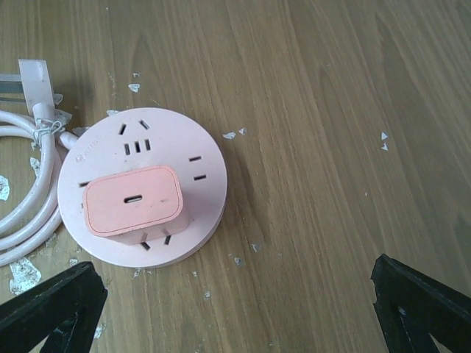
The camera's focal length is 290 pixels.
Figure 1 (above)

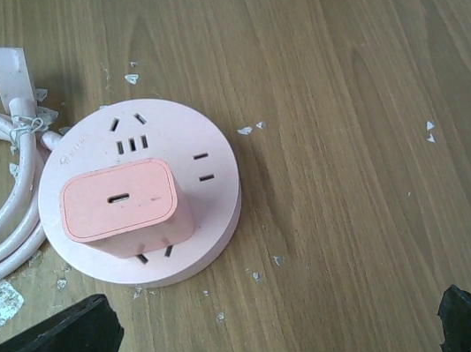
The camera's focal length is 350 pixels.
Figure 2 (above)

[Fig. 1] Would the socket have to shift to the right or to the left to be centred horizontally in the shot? Right
